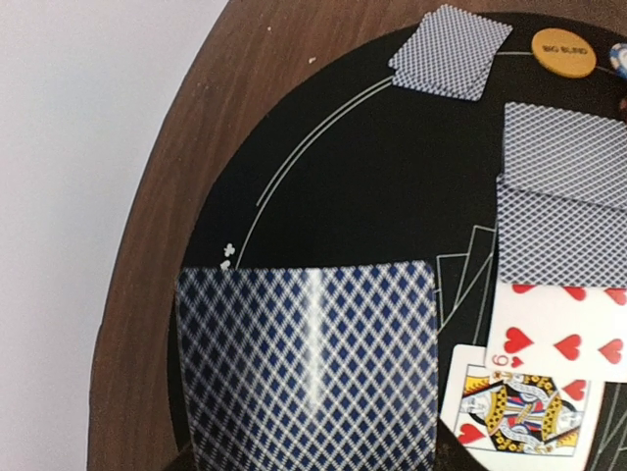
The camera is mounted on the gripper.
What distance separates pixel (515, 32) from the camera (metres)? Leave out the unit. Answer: 0.18
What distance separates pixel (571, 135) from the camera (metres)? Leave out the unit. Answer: 0.15
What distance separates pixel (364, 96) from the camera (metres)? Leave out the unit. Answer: 0.21
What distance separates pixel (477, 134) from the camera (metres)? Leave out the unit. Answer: 0.17
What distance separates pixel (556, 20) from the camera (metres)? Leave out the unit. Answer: 0.17
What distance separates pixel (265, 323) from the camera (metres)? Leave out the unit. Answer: 0.06
